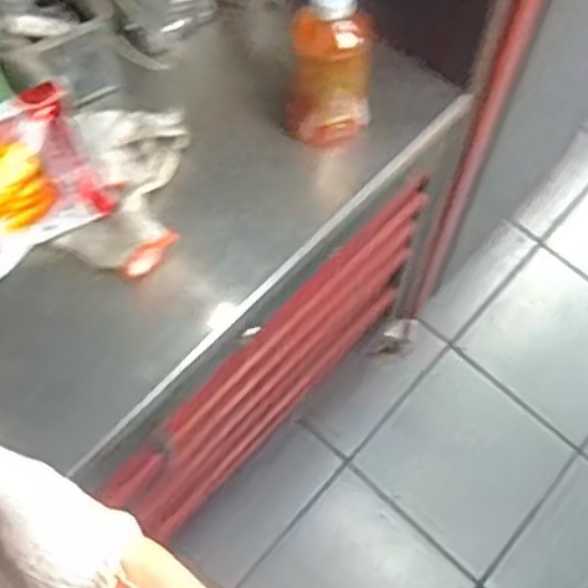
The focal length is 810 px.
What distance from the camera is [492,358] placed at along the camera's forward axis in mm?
1564

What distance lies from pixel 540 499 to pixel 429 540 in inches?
8.43

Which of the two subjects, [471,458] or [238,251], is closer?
[238,251]

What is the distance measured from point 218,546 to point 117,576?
40.96 inches

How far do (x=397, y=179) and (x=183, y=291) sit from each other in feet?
0.859

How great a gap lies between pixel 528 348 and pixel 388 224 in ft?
2.382

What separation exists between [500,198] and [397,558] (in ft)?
2.315

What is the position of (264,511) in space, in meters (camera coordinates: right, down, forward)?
(-0.048, 0.373, 1.459)

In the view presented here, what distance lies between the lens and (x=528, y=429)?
1.527 metres

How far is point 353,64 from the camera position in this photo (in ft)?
2.365

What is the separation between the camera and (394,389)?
5.012 feet

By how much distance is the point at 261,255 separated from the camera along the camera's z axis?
76.4cm

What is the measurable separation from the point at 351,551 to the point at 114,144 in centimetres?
95.3

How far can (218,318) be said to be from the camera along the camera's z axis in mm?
745

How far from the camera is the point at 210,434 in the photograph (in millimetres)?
984

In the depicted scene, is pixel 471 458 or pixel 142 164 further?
pixel 471 458

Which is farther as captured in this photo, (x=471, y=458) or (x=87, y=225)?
(x=471, y=458)

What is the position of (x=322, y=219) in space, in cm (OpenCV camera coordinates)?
(2.9, -7.4, 77.9)

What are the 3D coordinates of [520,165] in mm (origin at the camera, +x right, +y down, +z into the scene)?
(444, -252, 1554)

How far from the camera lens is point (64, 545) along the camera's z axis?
42.6 cm

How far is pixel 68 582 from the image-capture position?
0.431m
